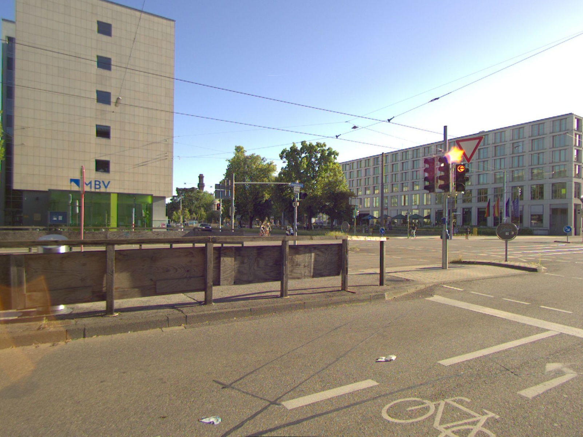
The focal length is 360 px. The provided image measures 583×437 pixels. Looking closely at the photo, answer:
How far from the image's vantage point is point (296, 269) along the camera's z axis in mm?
6688

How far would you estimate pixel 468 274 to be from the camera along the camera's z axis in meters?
10.1

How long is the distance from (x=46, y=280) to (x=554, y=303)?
8511 millimetres

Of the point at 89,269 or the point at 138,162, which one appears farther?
the point at 138,162

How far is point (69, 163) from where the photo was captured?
33.8 m

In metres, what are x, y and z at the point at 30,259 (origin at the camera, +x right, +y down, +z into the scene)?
(-3.34, 0.50, 4.51)

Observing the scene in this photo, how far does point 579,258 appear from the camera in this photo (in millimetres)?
15407

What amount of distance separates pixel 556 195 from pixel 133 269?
87222 millimetres

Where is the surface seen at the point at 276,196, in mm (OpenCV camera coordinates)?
(-3158, -4270, 71146)

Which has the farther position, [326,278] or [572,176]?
[572,176]

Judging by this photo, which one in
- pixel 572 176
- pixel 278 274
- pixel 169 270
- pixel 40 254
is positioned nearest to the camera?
pixel 40 254

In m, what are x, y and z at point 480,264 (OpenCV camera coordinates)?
(6.24, 1.45, 12.03)

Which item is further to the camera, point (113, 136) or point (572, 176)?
point (572, 176)

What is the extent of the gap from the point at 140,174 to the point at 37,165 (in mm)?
8914

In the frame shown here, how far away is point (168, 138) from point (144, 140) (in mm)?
2599

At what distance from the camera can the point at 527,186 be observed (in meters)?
77.4

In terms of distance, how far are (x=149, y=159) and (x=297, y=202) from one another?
37.5 meters

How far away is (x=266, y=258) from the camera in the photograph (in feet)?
20.9

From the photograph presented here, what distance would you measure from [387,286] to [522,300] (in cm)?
255

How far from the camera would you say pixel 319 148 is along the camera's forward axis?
67.0 m

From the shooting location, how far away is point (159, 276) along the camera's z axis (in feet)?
17.5

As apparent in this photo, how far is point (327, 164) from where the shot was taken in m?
63.3

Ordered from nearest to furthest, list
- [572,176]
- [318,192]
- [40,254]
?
[40,254]
[318,192]
[572,176]
